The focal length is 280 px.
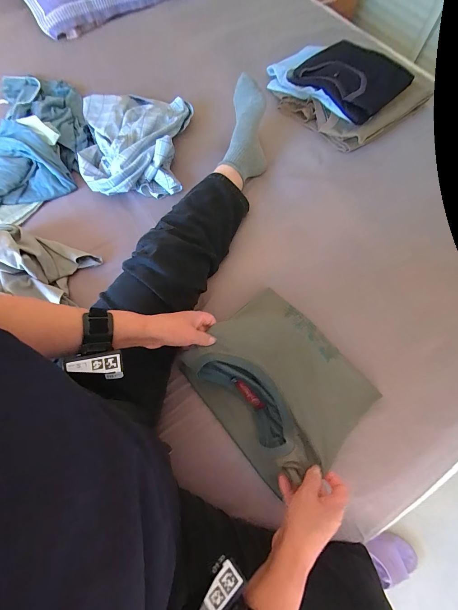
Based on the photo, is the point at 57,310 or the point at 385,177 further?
the point at 385,177

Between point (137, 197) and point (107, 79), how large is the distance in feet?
2.37

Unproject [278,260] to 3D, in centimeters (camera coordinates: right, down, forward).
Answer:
(11.2, -10.1, 64.5)

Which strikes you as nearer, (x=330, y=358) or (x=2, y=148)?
(x=330, y=358)

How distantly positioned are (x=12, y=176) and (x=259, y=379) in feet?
2.48

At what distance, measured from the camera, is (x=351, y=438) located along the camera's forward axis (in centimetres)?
48.7

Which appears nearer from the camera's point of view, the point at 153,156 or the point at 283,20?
the point at 153,156

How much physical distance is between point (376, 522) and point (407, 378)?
0.801 feet

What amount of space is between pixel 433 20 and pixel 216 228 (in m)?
1.66

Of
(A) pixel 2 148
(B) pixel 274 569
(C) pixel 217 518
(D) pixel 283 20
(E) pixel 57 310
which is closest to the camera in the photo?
(B) pixel 274 569

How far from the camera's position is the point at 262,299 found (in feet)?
1.84

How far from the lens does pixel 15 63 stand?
1056mm

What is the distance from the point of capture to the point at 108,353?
376 mm

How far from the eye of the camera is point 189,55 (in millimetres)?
1007

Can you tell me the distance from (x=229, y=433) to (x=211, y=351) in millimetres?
150

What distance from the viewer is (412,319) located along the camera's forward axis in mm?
579

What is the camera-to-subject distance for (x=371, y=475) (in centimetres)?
46.2

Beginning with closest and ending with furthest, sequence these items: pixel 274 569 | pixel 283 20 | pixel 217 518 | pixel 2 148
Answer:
pixel 274 569 → pixel 217 518 → pixel 2 148 → pixel 283 20

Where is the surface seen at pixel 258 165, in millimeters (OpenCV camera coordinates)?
(77, -365, 744)

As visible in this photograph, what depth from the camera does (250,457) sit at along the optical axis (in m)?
0.47

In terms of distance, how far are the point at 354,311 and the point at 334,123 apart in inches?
20.94

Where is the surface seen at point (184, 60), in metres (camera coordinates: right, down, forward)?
(-0.163, -0.887, 1.030)

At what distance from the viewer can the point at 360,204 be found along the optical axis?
0.68m
